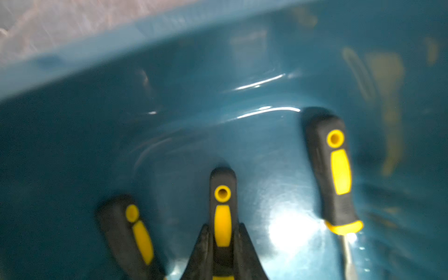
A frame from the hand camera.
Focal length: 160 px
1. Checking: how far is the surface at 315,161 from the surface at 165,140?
8.7 cm
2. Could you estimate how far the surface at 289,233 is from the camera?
9.7 cm
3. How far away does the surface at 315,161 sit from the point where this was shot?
8.8 cm
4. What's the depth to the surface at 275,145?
9.2 cm
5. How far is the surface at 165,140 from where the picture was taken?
9.3 cm
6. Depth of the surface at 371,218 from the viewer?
8.6 cm
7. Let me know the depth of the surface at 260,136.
9.2 cm
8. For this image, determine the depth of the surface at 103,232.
8.0 cm
